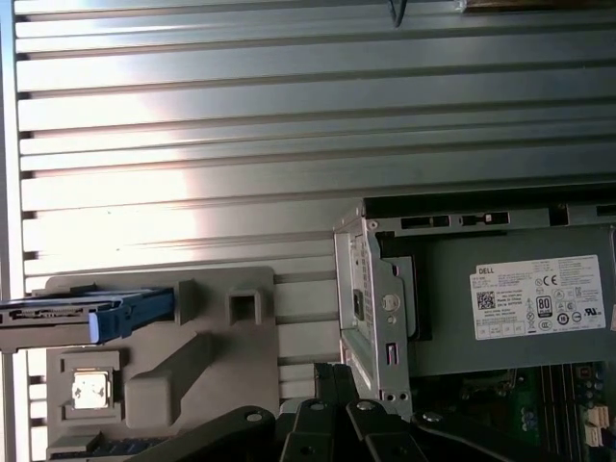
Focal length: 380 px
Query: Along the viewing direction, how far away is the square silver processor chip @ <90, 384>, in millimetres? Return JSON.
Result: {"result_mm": 343}
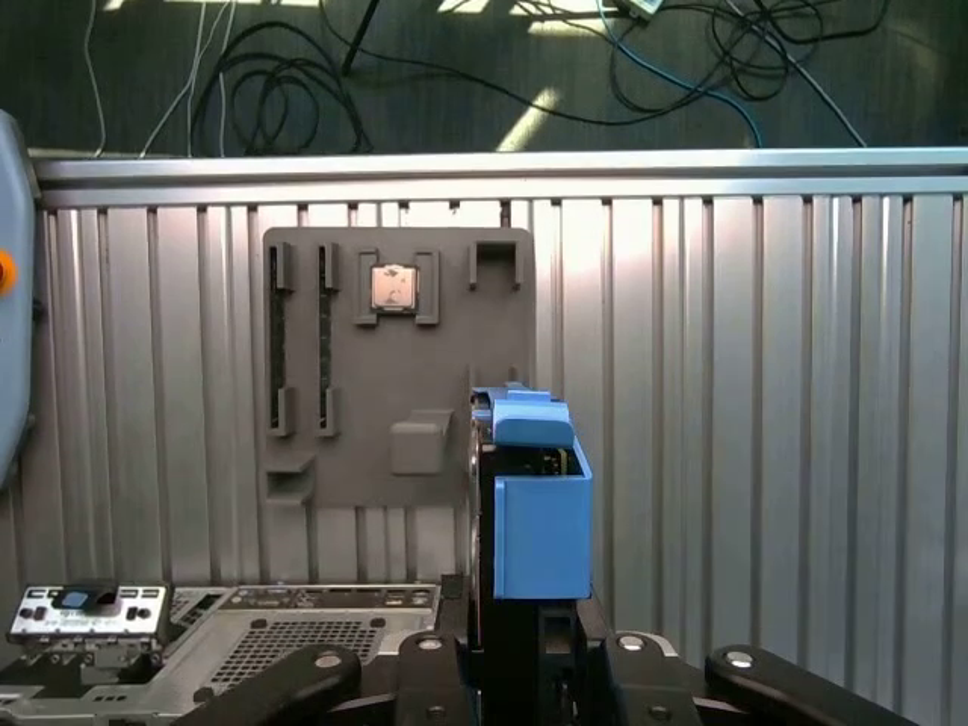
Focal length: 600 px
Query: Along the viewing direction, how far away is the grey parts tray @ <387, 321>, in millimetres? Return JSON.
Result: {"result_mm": 460}
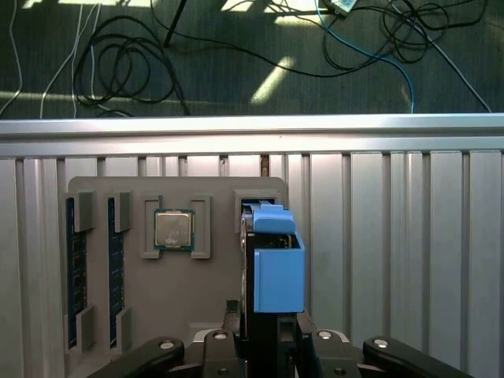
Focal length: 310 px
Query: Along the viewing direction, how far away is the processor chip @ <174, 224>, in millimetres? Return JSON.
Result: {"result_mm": 282}
